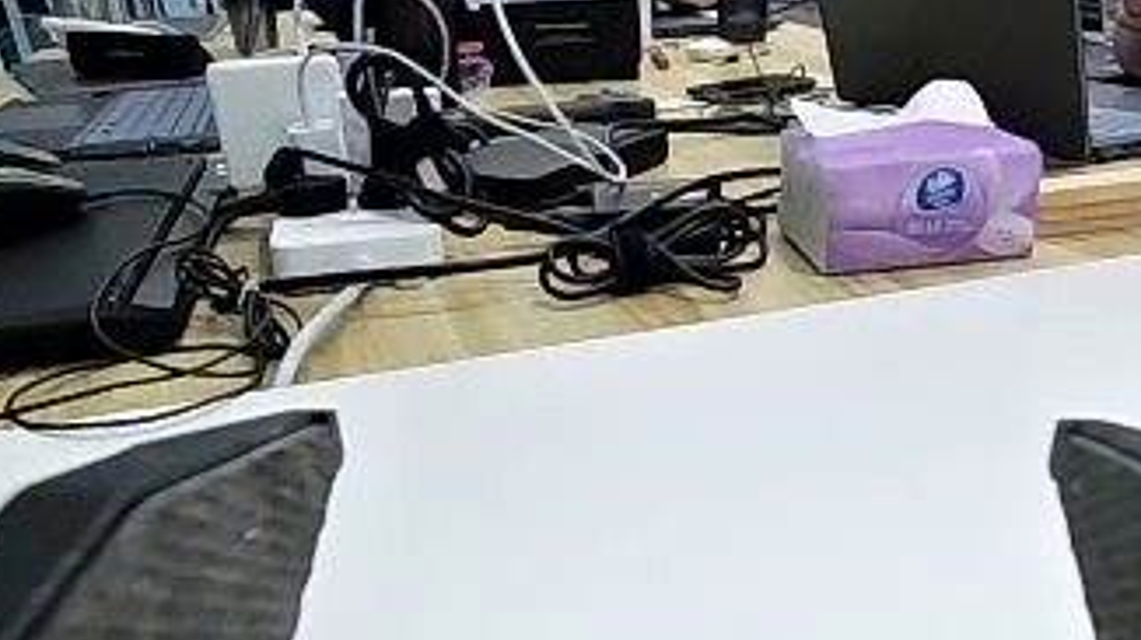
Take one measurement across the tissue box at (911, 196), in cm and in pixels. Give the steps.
Actual size ≈ 7.8 cm
Endpoints: (911, 124), (911, 267)
Size in the image = 267 − 124 = 143 px
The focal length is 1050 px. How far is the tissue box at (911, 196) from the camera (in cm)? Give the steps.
Depth = focal length × actual size ÷ size in the image = 1050 × 7.8 ÷ 143 = 57.3 cm
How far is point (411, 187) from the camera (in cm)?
59.8
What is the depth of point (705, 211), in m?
0.582
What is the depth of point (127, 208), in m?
0.627
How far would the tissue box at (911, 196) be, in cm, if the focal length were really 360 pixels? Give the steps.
Depth = focal length × actual size ÷ size in the image = 360 × 7.8 ÷ 143 = 19.6 cm
